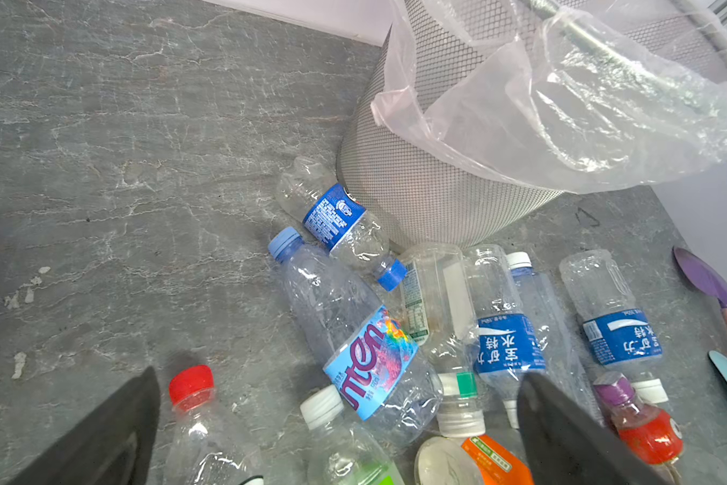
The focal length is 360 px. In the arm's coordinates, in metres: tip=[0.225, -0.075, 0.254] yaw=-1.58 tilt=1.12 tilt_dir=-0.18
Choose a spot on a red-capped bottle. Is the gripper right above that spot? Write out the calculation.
Red-capped bottle: at (197, 432)
Going straight down, the gripper lands at: (227, 446)
Offset right in the picture ≈ -0.021 m
Offset up in the picture ≈ 0.008 m
Picture right, in the arm's axes = (cos(yaw), sin(yaw)) = (cos(-1.58), sin(-1.58)) = (-0.009, -1.000)
Picture up, in the arm's axes = (-sin(yaw), cos(yaw)) = (1.000, -0.009)
Move = offset right × picture right + offset up × picture up = -0.021 × (-0.009, -1.000) + 0.008 × (1.000, -0.009) = (0.008, 0.021) m
Target = tip + move = (0.225, -0.075) + (0.008, 0.021) = (0.233, -0.054) m
Length of the move = √(0.008² + 0.021²) = 0.022 m
Lined up (within 0.02 m)? 0.022 ≥ 0.02, so no
